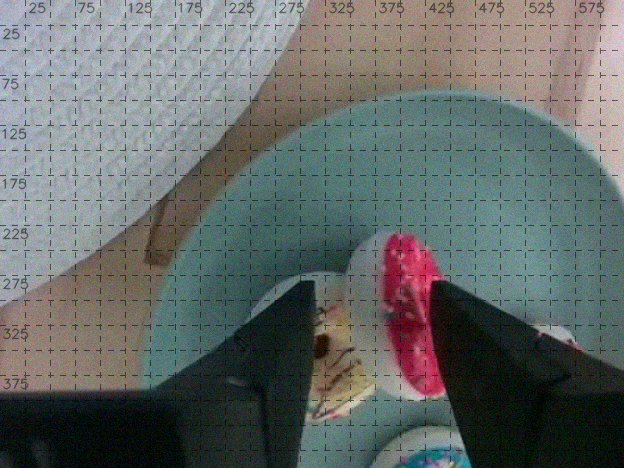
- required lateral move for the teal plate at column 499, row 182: Right
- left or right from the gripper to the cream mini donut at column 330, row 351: Left
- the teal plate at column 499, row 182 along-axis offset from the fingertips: 48 mm
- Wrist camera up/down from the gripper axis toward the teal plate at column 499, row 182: Up
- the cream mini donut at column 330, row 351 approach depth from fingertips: 10 mm
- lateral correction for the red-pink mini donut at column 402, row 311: 6 mm right
